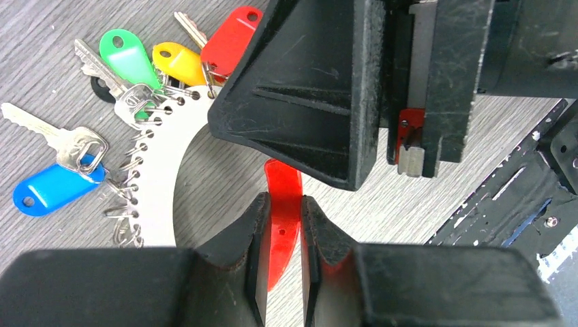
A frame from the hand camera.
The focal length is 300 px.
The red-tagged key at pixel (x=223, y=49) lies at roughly 6.3 inches from the camera.
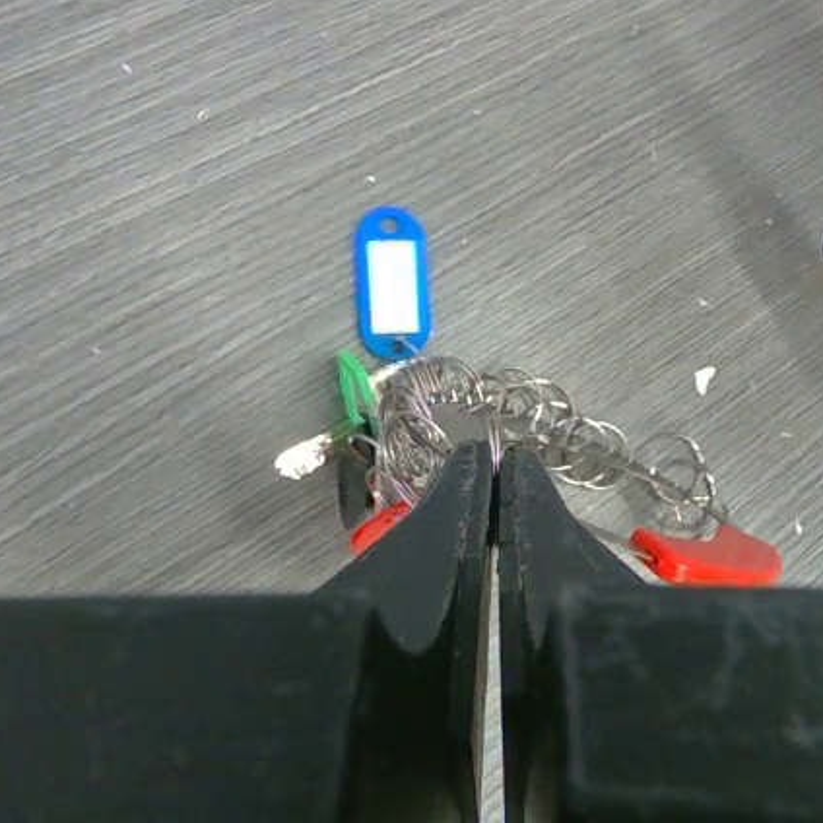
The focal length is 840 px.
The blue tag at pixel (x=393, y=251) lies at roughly 10.3 inches from the camera.
